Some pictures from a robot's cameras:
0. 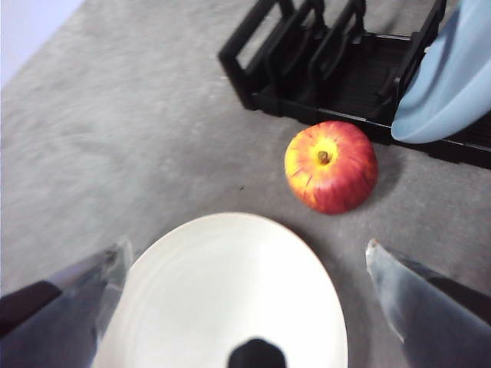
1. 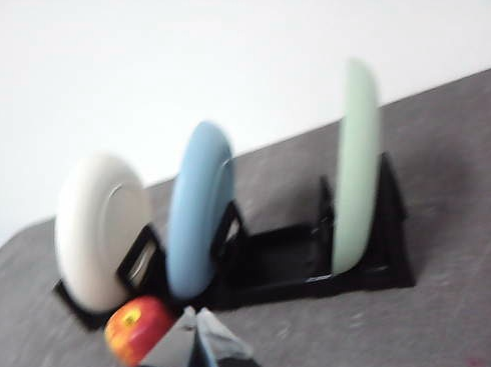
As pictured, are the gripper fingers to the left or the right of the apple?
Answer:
Right.
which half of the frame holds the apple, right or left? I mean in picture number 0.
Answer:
Right.
